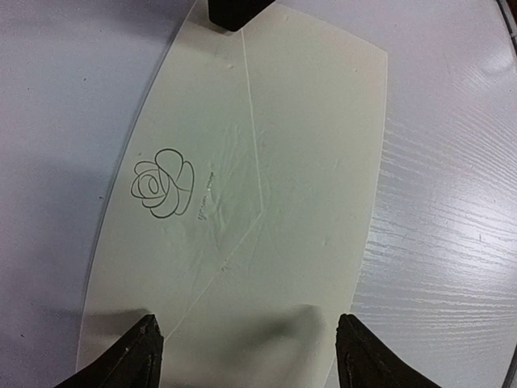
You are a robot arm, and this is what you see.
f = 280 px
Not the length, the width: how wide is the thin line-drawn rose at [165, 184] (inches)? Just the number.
1.0

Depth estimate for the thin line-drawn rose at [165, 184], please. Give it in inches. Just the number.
4.0

